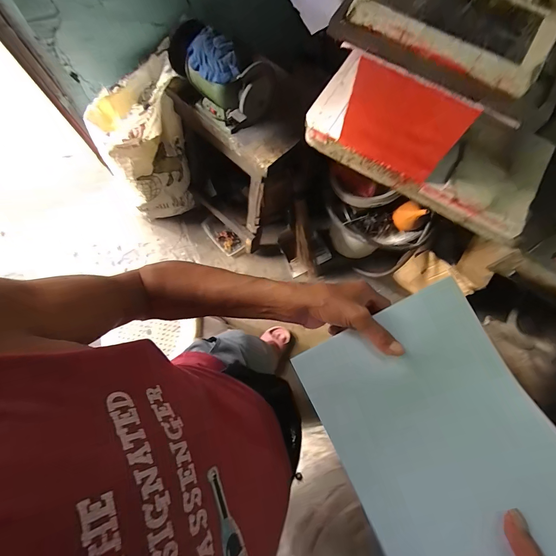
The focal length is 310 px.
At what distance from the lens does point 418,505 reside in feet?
1.02

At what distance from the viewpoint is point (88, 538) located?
161 mm

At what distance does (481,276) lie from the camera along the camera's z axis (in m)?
1.19

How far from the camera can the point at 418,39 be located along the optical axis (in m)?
0.47

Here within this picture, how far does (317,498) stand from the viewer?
37.13 inches

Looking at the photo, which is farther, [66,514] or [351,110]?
[351,110]

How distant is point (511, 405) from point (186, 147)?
1281 mm

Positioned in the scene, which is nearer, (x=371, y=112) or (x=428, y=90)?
(x=428, y=90)

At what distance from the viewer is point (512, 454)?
1.033 ft

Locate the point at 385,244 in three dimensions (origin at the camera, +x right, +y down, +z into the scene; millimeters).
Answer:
(406, -126, 1163)

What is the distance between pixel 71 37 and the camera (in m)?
1.00

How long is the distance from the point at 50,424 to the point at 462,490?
368 millimetres

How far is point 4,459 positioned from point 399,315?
35.1cm

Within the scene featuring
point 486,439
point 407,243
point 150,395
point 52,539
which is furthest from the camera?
point 407,243

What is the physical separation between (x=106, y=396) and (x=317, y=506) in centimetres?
92.5

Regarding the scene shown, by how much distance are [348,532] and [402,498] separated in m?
0.49

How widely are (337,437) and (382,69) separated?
0.59m

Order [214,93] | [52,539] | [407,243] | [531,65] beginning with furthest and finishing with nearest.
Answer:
[407,243], [214,93], [531,65], [52,539]

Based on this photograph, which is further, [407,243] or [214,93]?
[407,243]

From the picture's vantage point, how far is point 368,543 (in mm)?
632

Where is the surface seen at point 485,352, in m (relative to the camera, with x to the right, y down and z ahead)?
(0.230, 0.083, 0.343)

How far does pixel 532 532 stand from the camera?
291 millimetres

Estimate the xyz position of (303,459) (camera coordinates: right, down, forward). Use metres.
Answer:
(0.104, 0.730, 1.242)
